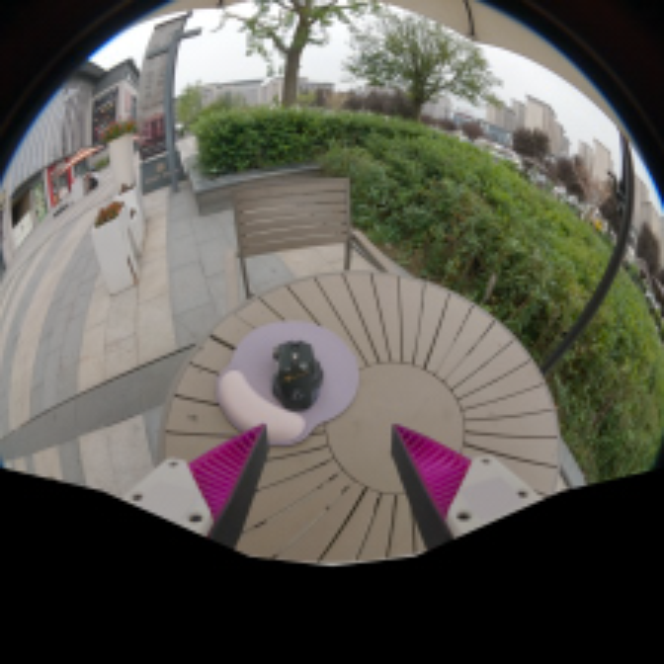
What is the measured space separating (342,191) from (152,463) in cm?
153.0

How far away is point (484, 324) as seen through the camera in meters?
0.576

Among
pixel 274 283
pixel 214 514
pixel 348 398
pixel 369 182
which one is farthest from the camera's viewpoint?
pixel 369 182

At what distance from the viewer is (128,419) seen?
3.312ft

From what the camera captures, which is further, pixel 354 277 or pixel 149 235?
pixel 149 235

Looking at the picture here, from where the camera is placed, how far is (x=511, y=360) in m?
0.506

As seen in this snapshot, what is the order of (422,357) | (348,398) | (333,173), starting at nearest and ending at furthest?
(348,398)
(422,357)
(333,173)

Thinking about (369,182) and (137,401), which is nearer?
(137,401)

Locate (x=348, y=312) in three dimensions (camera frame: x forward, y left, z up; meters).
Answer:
(0.564, -0.035, 0.040)

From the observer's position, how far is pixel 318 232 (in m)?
1.039

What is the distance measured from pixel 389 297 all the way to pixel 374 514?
1.530 feet

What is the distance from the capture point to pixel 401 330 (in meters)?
0.544

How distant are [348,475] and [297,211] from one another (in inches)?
37.30

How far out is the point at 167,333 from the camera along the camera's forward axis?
1.425m

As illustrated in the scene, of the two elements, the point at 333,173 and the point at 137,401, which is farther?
the point at 333,173

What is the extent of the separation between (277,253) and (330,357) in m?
1.758

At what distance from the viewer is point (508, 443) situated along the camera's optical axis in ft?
1.226

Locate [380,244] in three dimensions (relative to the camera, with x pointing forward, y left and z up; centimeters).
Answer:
(224.6, -44.1, 78.7)

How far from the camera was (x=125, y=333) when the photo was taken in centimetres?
138.4

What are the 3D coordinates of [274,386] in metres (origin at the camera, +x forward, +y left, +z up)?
(0.413, 0.096, -0.092)

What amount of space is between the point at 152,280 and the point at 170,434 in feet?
6.457

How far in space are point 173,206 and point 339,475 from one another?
383.6 cm

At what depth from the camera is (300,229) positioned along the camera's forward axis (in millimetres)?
1005
